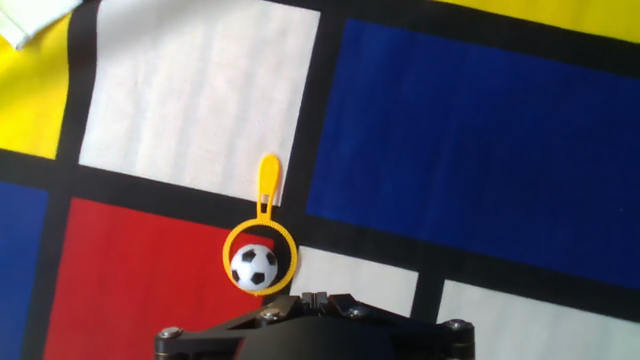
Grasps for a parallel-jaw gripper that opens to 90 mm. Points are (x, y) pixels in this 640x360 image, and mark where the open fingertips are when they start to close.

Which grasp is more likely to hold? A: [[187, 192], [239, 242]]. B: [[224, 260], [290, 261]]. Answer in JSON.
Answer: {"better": "B", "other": "misses"}

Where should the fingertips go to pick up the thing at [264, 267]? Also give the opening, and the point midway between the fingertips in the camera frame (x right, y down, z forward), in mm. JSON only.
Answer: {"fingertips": [[231, 239], [284, 287]], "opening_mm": 57, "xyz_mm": [-51, 69, 356]}

